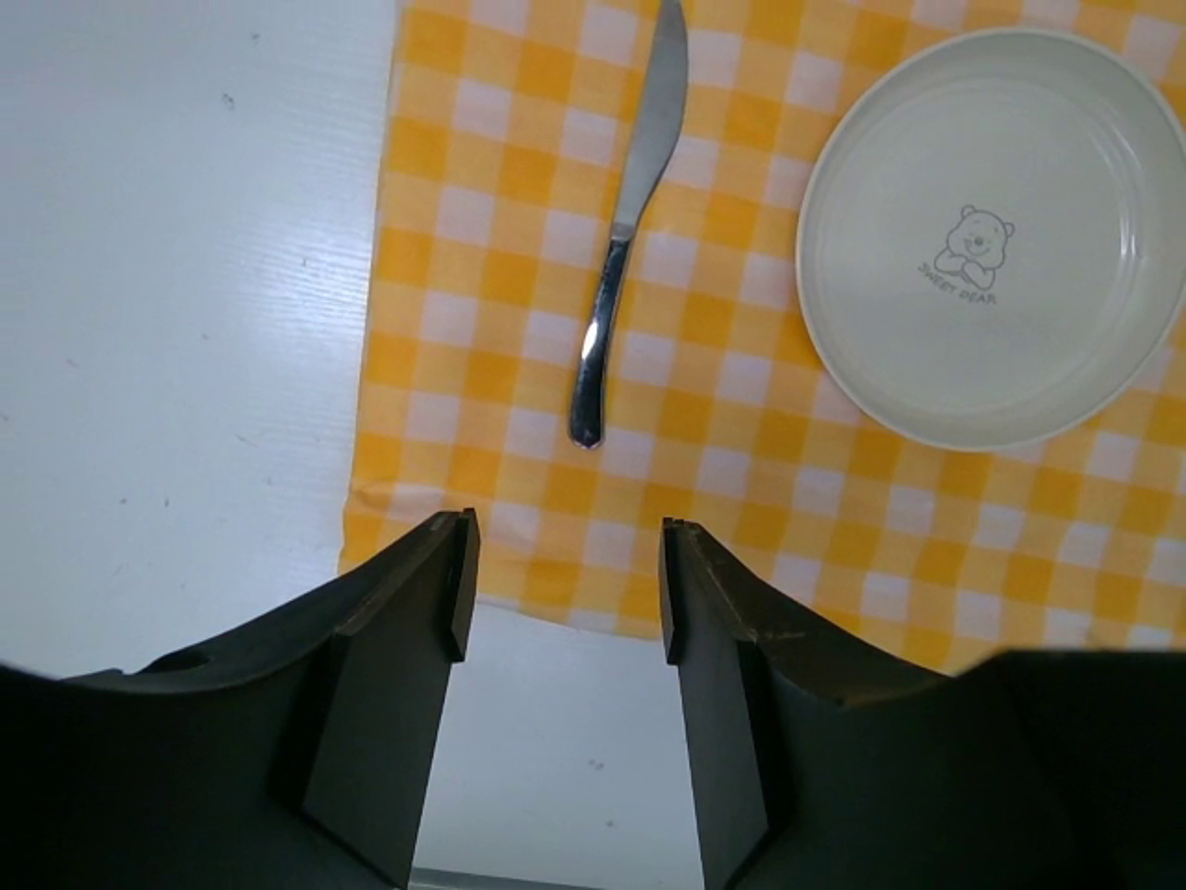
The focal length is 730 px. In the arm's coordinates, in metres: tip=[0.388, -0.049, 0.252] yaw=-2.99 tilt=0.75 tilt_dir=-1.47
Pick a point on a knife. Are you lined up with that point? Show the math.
Knife: at (664, 88)
Spot straight below the gripper: (563, 422)
Gap right in the picture ≈ 0.049 m
Gap up in the picture ≈ 0.163 m
Picture right, in the arm's axes = (cos(yaw), sin(yaw)) = (cos(-2.99), sin(-2.99)) = (-0.989, -0.151)
Picture up, in the arm's axes = (-sin(yaw), cos(yaw)) = (0.151, -0.989)
Move = gap right · picture right + gap up · picture up = 0.049 · (-0.989, -0.151) + 0.163 · (0.151, -0.989) = (-0.024, -0.169) m
Goal = tip + move = (0.388, -0.049) + (-0.024, -0.169) = (0.364, -0.218) m
Length of the move = √((-0.024)² + (-0.169)²) = 0.171 m
Lined up (within 0.02 m)? 0.171 ≥ 0.02, so no
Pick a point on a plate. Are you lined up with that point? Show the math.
Plate: at (990, 273)
Spot straight below the gripper: (563, 422)
Gap right in the picture ≈ 0.219 m
Gap up in the picture ≈ 0.078 m
Picture right, in the arm's axes = (cos(yaw), sin(yaw)) = (cos(-2.99), sin(-2.99)) = (-0.989, -0.151)
Picture up, in the arm's axes = (-sin(yaw), cos(yaw)) = (0.151, -0.989)
Move = gap right · picture right + gap up · picture up = 0.219 · (-0.989, -0.151) + 0.078 · (0.151, -0.989) = (-0.205, -0.110) m
Goal = tip + move = (0.388, -0.049) + (-0.205, -0.110) = (0.183, -0.159) m
Length of the move = √((-0.205)² + (-0.110)²) = 0.233 m
Lined up (within 0.02 m)? 0.233 ≥ 0.02, so no
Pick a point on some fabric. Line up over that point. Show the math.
Fabric: at (940, 555)
Spot straight below the gripper: (563, 422)
Gap right in the picture ≈ 0.206 m
Gap up in the picture ≈ -0.072 m
Picture right, in the arm's axes = (cos(yaw), sin(yaw)) = (cos(-2.99), sin(-2.99)) = (-0.989, -0.151)
Picture up, in the arm's axes = (-sin(yaw), cos(yaw)) = (0.151, -0.989)
Move = gap right · picture right + gap up · picture up = 0.206 · (-0.989, -0.151) + (-0.072) · (0.151, -0.989) = (-0.215, 0.040) m
Goal = tip + move = (0.388, -0.049) + (-0.215, 0.040) = (0.173, -0.009) m
Length of the move = √((-0.215)² + 0.040²) = 0.219 m
Lined up already (within 0.02 m)? 0.219 ≥ 0.02, so no
